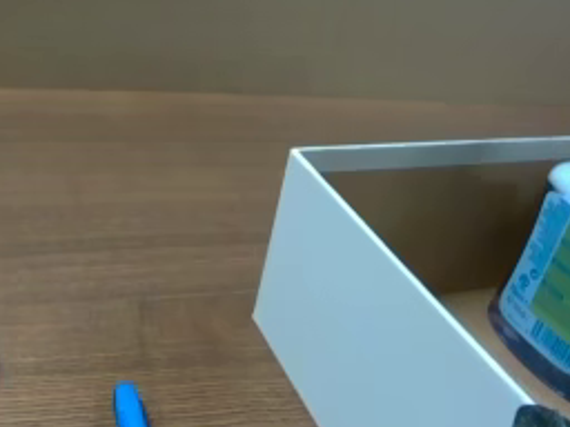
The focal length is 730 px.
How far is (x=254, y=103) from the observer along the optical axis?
0.643 meters

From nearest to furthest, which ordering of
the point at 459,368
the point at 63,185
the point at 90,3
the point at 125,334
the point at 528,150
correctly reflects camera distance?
the point at 459,368 < the point at 125,334 < the point at 528,150 < the point at 63,185 < the point at 90,3

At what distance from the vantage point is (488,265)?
0.446 meters

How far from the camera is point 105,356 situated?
34.3 centimetres

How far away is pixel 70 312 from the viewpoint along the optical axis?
364 mm

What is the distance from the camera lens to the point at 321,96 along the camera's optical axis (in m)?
0.681

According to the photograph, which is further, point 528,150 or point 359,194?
point 528,150

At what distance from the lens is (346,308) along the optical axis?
0.306m

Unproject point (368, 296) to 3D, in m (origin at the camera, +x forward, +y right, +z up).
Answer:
(0.292, 0.031, -0.032)

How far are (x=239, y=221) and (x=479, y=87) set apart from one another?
0.367 metres

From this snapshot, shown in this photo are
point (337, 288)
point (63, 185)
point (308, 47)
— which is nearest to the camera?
point (337, 288)

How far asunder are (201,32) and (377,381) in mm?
400

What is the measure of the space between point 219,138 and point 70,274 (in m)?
0.213

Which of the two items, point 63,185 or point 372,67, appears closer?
point 63,185

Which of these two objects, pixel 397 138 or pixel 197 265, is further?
pixel 397 138

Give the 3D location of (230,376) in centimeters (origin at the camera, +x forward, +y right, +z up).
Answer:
(35.2, -2.7, -7.9)

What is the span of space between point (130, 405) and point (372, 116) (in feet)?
1.375

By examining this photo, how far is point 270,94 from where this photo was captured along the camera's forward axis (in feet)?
2.180

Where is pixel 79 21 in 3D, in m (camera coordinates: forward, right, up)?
(0.565, -0.167, 0.157)

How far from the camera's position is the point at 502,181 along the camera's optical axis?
40.9 centimetres

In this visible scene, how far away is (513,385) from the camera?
0.229 metres

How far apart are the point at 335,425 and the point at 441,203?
0.452ft

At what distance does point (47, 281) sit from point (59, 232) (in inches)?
1.90
